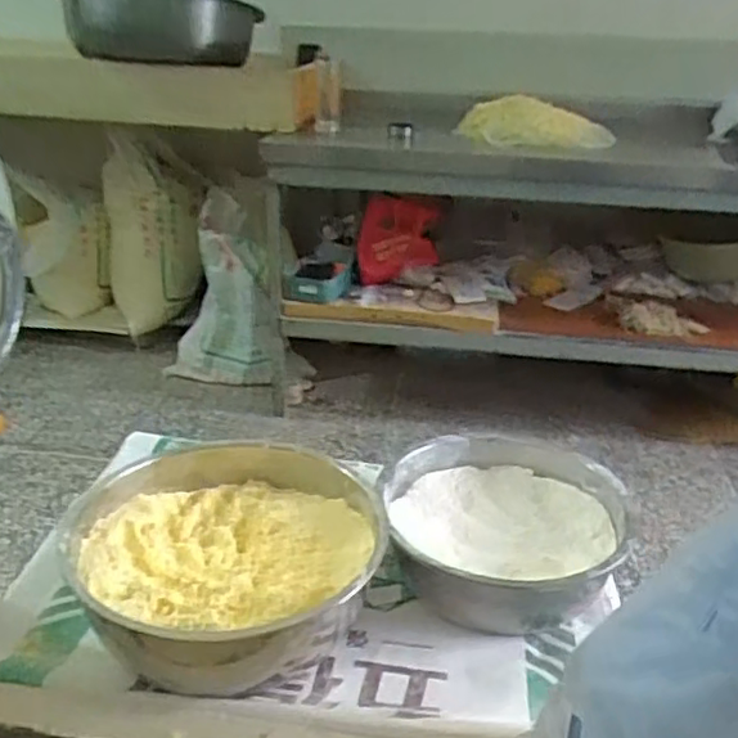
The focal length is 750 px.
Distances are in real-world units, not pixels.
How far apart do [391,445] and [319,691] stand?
4.860 feet

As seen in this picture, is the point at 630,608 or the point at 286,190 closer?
the point at 630,608

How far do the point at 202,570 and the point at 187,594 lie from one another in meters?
0.043

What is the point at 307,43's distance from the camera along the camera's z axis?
214.2 centimetres

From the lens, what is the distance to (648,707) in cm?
37.6

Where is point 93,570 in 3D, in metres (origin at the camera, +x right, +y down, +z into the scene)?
(-0.217, 0.158, 0.591)

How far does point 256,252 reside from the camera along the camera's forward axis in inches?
83.92

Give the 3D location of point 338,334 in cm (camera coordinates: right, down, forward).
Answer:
(-8.3, -9.3, 206.5)

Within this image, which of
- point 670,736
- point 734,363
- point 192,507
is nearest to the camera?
point 670,736

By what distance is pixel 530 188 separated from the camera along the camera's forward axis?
1665 millimetres

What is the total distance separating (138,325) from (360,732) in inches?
80.98

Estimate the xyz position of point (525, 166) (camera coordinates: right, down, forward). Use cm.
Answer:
(34.4, -44.7, 165.9)

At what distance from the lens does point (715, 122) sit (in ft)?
6.053

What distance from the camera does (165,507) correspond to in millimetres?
696

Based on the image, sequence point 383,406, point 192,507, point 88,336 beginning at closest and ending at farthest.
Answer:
point 192,507, point 383,406, point 88,336

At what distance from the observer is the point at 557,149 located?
5.538 feet

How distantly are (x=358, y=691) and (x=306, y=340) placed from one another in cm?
159.6

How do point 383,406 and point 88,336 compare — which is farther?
point 88,336

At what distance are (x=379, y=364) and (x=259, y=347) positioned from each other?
0.367 meters

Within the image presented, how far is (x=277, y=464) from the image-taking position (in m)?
0.728

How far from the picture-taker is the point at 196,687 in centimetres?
54.0

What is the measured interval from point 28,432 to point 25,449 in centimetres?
8.8

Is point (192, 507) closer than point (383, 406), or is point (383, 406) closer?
point (192, 507)
